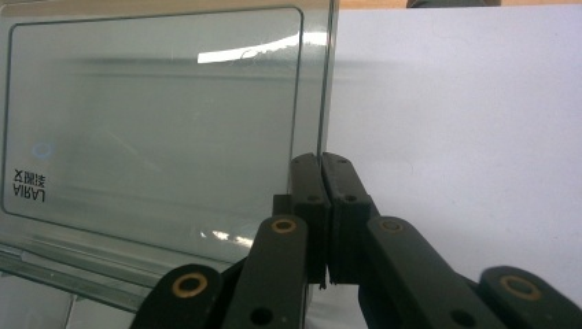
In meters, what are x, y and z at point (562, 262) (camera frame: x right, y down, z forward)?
(0.113, 0.041, 0.123)

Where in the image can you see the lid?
(158, 124)

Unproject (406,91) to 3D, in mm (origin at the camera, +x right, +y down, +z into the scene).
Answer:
(60, -37, 152)

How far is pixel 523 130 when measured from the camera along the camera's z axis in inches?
5.33

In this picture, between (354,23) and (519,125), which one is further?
(354,23)

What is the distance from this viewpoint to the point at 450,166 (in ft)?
0.461

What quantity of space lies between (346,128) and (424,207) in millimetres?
55

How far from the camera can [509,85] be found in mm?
140

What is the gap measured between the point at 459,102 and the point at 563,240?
73 millimetres

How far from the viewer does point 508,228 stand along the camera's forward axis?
0.427 feet

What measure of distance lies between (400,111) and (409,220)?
0.054 meters

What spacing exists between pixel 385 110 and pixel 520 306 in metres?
0.116

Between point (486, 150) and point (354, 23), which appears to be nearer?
point (486, 150)

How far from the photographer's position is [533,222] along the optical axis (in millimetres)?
128

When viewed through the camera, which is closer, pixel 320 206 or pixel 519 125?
pixel 320 206

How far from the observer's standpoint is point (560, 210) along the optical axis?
0.127 metres

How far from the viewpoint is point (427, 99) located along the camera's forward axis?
0.149m

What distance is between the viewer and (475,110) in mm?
142
